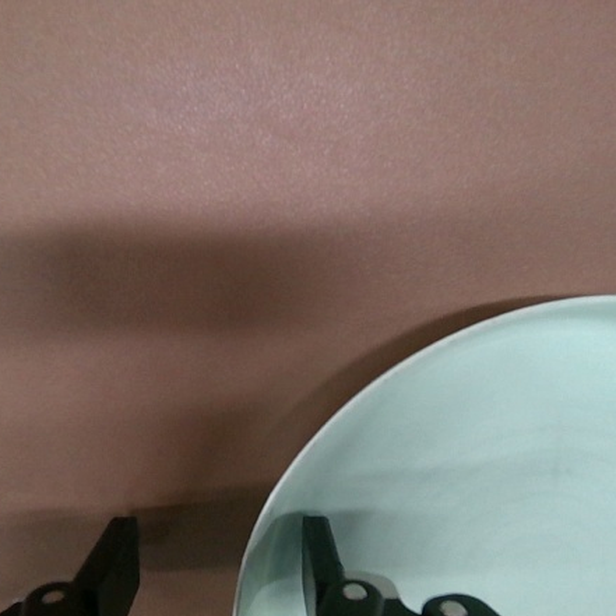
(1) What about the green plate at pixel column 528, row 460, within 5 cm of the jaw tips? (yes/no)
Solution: No.
